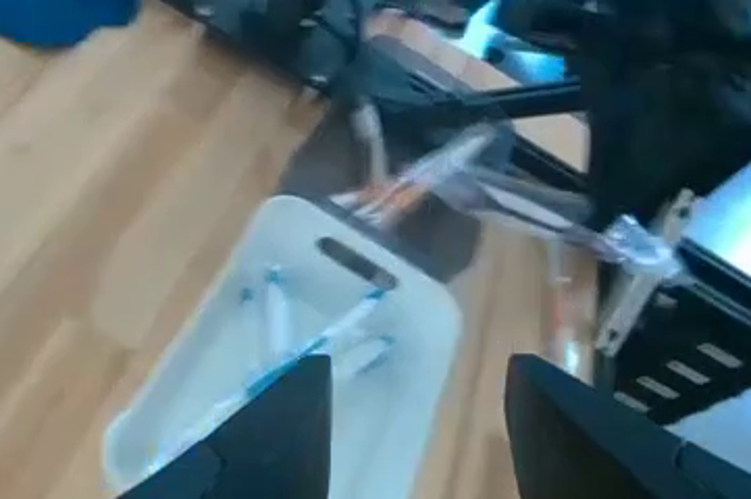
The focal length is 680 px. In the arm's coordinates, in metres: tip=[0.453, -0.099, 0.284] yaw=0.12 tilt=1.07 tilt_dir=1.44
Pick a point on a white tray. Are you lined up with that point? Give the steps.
White tray: at (385, 402)
Spot straight below the gripper: below the image
Offset right in the image ≈ 0.126 m
Offset up in the image ≈ 0.146 m
Image right, in the arm's axes = (cos(yaw), sin(yaw)) = (cos(0.12), sin(0.12)) = (0.993, 0.120)
Image up, in the arm's axes = (-sin(yaw), cos(yaw)) = (-0.120, 0.993)
Move = offset right × image right + offset up × image up = 0.126 × (0.993, 0.120) + 0.146 × (-0.120, 0.993) = (0.108, 0.160) m
Goal = tip + move = (0.453, -0.099) + (0.108, 0.160) = (0.561, 0.061) m
Length of the move = √(0.108² + 0.160²) = 0.193 m
Lined up (within 0.02 m)? 0.193 ≥ 0.02, so no
